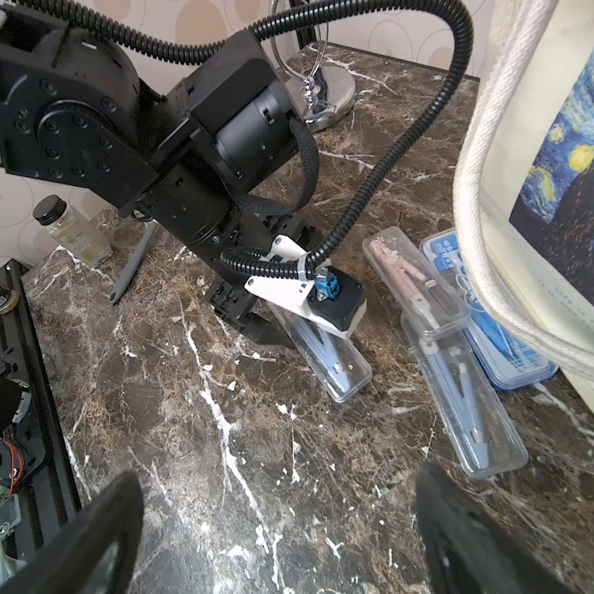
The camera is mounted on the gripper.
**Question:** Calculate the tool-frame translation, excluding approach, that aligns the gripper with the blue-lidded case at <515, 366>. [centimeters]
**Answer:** 19.2 cm right, 8.2 cm down

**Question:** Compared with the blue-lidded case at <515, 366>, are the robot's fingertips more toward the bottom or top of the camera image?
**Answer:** bottom

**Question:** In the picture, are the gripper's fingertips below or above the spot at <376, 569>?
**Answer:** above

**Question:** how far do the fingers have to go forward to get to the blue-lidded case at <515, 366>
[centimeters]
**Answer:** 15.8 cm

